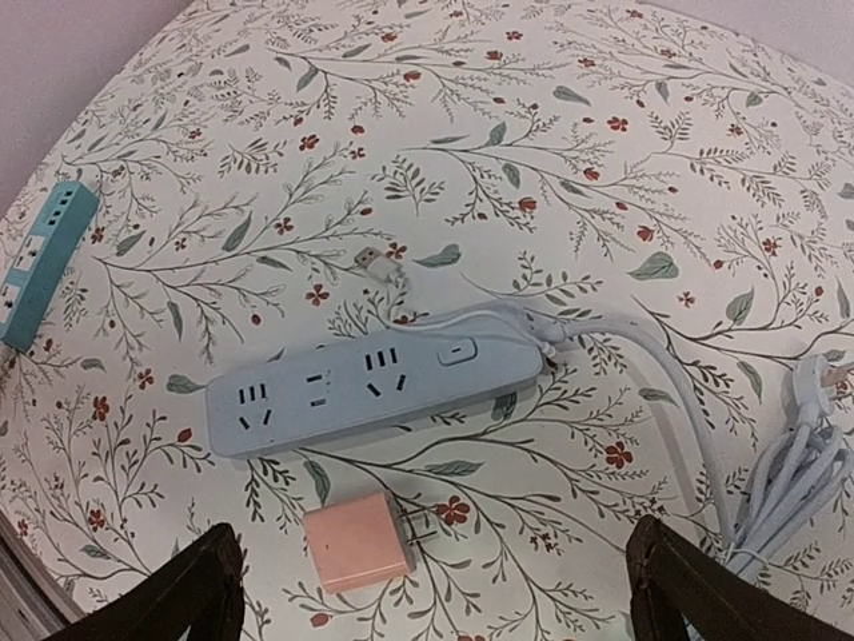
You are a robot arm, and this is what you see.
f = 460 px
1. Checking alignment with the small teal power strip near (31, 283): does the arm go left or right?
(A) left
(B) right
A
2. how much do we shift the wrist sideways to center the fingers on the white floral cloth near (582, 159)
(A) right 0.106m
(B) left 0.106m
A
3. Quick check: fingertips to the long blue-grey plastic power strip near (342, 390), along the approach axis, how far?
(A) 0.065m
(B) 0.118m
B
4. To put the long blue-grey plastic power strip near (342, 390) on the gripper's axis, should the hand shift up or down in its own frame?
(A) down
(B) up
A
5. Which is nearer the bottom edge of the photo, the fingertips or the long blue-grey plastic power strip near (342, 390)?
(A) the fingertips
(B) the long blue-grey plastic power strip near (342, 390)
A
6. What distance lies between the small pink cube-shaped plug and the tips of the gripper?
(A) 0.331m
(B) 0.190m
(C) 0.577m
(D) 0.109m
D
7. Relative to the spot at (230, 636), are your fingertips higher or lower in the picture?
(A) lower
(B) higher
B
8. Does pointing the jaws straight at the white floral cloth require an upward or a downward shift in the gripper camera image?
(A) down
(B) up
B
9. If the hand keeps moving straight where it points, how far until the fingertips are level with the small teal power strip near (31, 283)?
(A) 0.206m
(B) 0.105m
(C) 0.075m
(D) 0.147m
A
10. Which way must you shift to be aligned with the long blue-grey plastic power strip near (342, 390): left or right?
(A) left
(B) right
A
